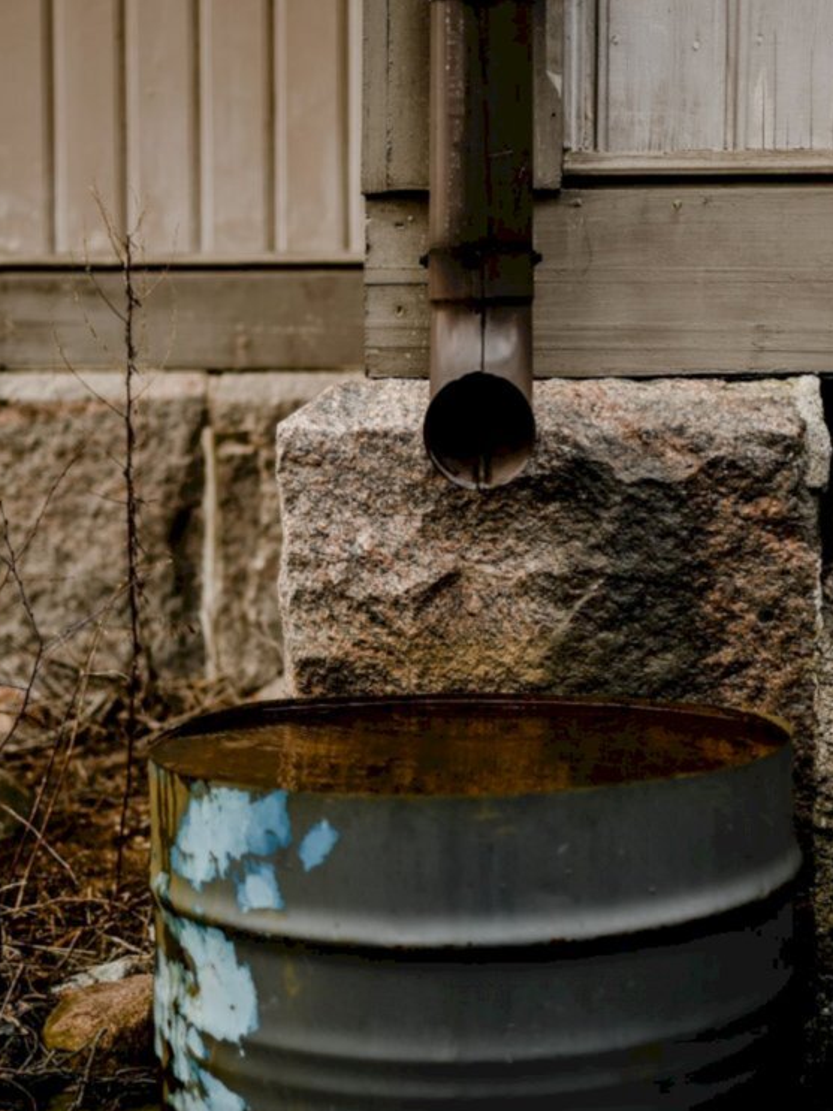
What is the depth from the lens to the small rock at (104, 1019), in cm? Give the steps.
Edge pixels: (42, 1029), (152, 1011)
Actual size across the line of sight: about 22.4 cm
Apparent size = sqrt((152 - 42)^2 + (1029 - 1011)^2) = 111 px
Focal length: about 1580 px
Distance from the camera = focal length * actual size / apparent size = 1580 * 22.4 / 111 = 318.8 cm
